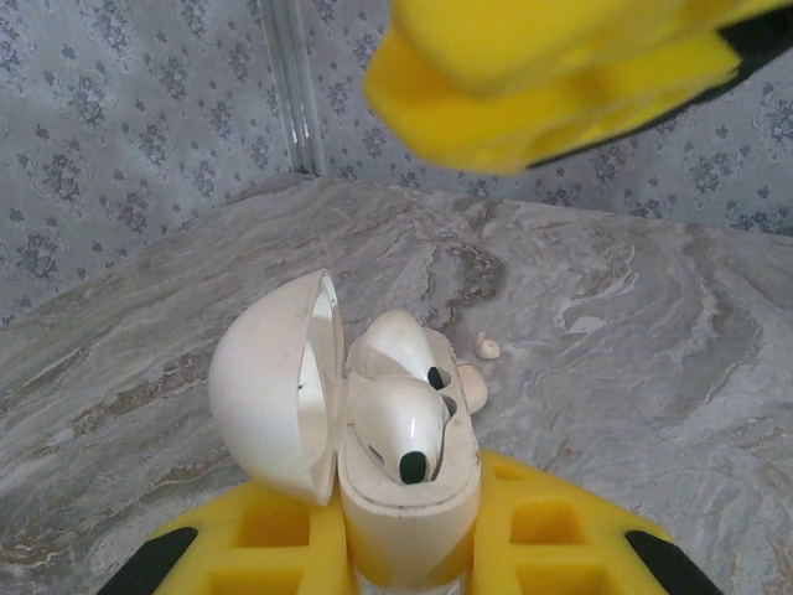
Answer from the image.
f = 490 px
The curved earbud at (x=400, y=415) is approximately 13 mm in width.
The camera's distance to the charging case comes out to 59 mm.
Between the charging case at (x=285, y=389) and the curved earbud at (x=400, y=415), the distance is 15 mm.
